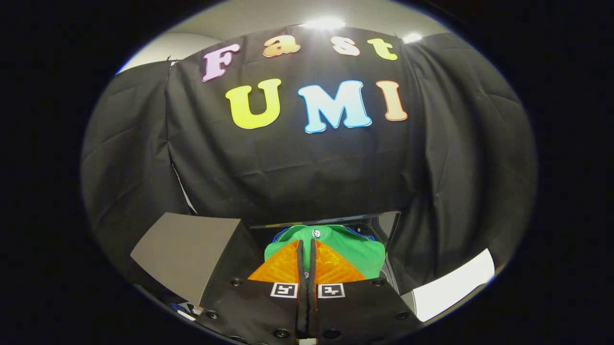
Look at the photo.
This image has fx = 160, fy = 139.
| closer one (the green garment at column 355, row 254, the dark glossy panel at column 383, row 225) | green garment |
